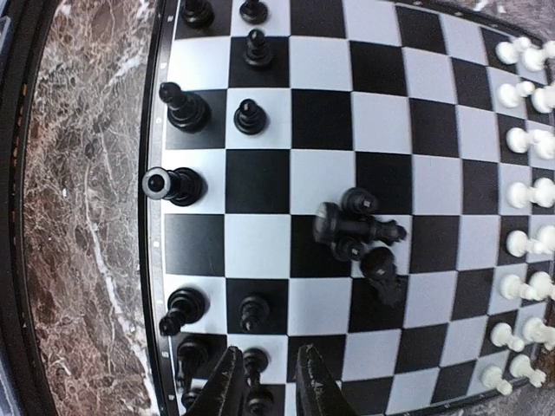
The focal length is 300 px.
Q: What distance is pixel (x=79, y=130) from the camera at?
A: 15.9 cm
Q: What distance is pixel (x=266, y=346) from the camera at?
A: 14.5 cm
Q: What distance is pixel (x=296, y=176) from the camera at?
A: 14.2 cm
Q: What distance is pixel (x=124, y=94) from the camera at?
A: 15.8 cm
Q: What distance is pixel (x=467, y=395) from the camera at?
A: 14.7 cm
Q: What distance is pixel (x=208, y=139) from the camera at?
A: 14.2 cm
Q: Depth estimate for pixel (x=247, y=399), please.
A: 14.5 cm
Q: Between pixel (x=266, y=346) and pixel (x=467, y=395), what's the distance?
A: 15.1 cm
